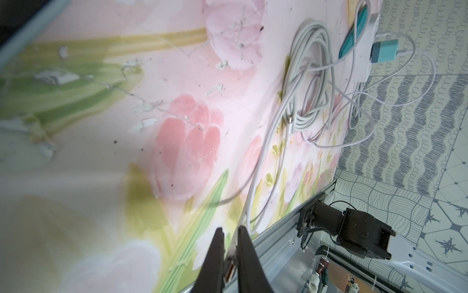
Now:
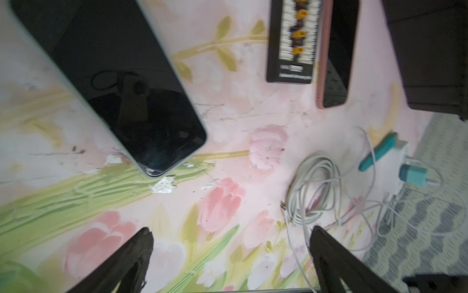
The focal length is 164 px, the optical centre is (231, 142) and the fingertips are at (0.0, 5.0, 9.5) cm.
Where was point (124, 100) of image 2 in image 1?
out of view
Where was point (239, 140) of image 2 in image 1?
[177, 2]
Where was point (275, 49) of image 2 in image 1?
out of view
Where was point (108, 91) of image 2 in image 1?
out of view
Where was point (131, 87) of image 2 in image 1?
out of view
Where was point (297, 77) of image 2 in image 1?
out of view
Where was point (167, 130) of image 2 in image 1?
out of view
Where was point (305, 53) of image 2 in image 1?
out of view
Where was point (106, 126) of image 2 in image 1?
out of view
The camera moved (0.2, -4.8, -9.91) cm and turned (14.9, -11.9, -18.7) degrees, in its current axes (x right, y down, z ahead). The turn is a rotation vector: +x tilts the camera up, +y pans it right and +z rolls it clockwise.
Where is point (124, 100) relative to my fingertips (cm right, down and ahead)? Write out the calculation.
Match in image 1: out of view, so can't triangulate
Depth ~ 14.0 cm
Right of the camera ~ -9.1 cm
Down from the camera ~ -3.4 cm
Offset = (right, down, depth) - fingertips = (-9.1, -3.4, 14.0) - (0.0, 5.0, 9.5) = (-9.1, -8.4, 4.5) cm
Would closing now pinch that exact spot? no
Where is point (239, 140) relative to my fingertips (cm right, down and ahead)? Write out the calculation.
Match in image 1: (177, 2)
Lens distortion: small
Corrected for the turn = (177, 2) rotated by (-14.9, 11.9, 18.7) degrees = (251, 62)
Shift in y = 62 - 140 = -78 px
Pixels from centre = 62 - 142 = -80 px
Depth = (focal length * move down - pixels from centre * move ahead) / shift = (164 * (-4.8) - (-80) * (-9.91)) / (-78) = (-787.2 - 792.8) / (-78) = -1580 / (-78) = 20.3 cm
Right of the camera = (x - centre x) * depth / focal length = (239 - 231) * 20.3 / 164 = 1.0 cm
Down from the camera = (y - centre y) * depth / focal length = (140 - 142) * 20.3 / 164 = -0.2 cm
Offset = (right, down, depth) - fingertips = (1.0, -0.2, 20.3) - (0.0, 5.0, 9.5) = (1.0, -5.2, 10.8) cm
Would closing now pinch that exact spot? no
